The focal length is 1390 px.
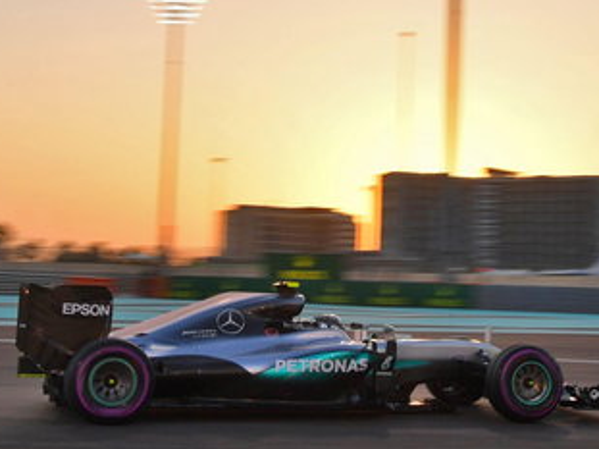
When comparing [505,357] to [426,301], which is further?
[426,301]

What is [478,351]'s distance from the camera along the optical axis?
10197 mm

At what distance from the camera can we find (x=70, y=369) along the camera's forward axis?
9.45 m

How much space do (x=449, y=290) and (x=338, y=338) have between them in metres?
19.8

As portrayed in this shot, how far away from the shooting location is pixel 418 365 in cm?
1000

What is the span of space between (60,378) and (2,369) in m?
4.60

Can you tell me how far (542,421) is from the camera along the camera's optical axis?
996 cm

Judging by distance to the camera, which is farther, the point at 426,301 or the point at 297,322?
the point at 426,301

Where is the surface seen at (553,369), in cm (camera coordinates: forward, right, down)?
(996, 183, 105)

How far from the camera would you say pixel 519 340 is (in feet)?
65.4

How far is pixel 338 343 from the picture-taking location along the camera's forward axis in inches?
388

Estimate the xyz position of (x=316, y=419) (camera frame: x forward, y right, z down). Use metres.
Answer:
(10.05, 0.13, 1.38)

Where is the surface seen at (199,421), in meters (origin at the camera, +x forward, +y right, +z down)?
(9.77, -0.67, 1.34)

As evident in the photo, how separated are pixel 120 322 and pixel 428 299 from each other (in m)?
8.17

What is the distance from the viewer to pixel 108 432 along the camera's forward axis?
9.12 m

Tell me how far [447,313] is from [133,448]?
20648 millimetres

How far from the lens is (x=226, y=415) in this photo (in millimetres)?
10115

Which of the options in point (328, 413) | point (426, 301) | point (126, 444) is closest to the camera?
point (126, 444)

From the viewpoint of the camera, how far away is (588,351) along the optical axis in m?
17.5

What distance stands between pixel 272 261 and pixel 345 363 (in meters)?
22.5

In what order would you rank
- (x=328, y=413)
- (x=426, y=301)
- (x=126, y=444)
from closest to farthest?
(x=126, y=444)
(x=328, y=413)
(x=426, y=301)

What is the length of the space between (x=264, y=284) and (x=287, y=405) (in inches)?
765
